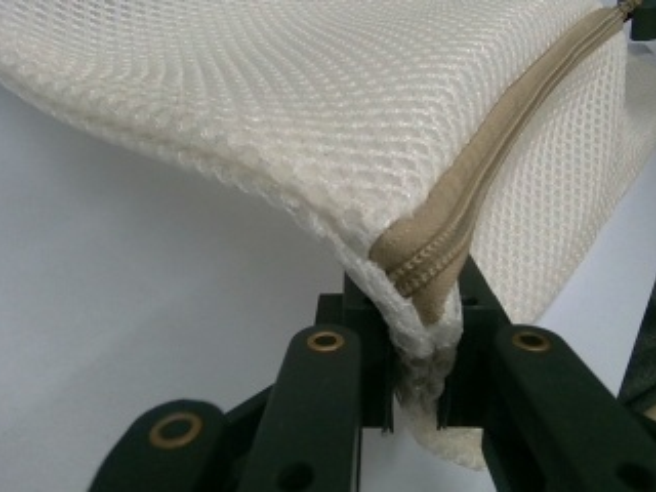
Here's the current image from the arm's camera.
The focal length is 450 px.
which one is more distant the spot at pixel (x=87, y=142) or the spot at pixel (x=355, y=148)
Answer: The spot at pixel (x=87, y=142).
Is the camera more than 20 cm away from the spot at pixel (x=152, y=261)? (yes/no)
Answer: No.
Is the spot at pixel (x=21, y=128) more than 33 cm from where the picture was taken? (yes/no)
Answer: No.
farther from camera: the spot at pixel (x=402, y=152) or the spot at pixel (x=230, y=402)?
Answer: The spot at pixel (x=230, y=402).
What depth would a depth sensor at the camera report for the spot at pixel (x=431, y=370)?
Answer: 7.7 cm.
